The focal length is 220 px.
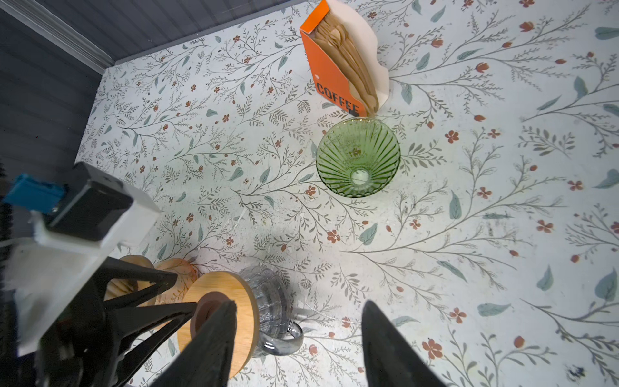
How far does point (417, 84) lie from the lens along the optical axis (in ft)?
1.087

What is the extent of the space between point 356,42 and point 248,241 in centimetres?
32.1

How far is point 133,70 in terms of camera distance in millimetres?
622

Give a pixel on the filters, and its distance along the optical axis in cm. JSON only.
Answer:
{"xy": [348, 67], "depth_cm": 28.5}

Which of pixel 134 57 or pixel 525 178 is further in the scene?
pixel 134 57

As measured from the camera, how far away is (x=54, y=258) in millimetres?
114

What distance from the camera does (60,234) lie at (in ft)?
0.373

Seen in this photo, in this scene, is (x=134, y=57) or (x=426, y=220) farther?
(x=134, y=57)

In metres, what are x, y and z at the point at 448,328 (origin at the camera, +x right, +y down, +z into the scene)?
(0.172, 0.150, 0.248)

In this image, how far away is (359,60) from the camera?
0.292 m

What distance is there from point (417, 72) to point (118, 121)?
0.712 m

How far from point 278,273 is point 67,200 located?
0.264 m

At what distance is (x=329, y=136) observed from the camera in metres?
0.274

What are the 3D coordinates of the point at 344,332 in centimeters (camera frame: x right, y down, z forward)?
(6.0, 17.5, 28.3)

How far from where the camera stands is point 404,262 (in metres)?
0.280

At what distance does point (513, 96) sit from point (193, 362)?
1.358 ft

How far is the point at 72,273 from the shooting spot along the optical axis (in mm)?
121

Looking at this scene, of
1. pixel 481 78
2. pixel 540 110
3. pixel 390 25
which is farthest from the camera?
pixel 390 25
